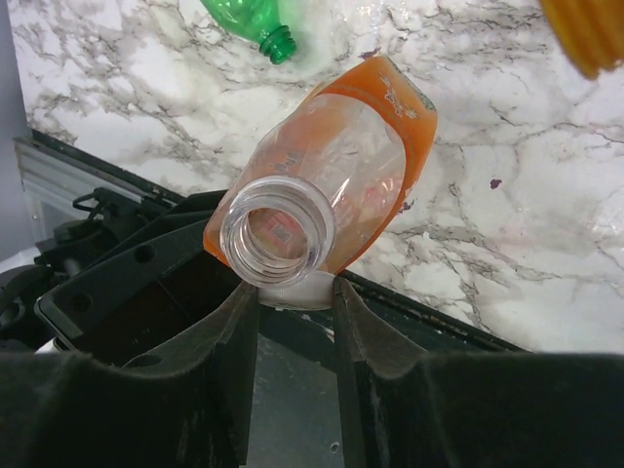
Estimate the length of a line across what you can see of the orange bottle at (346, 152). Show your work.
True span ≈ 9.9 cm
Opposite edges: (250, 283), (404, 75)
Apparent span = sqrt((404 - 250)^2 + (283 - 75)^2) = 259 px
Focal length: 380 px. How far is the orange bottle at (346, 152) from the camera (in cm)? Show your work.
Depth = focal length * true span / apparent span = 380 * 9.9 / 259 = 14.5 cm
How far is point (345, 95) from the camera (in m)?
0.14
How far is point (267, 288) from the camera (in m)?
0.14
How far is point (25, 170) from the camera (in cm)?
63.6
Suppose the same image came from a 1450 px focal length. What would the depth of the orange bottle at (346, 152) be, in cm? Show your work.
Depth = focal length * true span / apparent span = 1450 * 9.9 / 259 = 55.4 cm
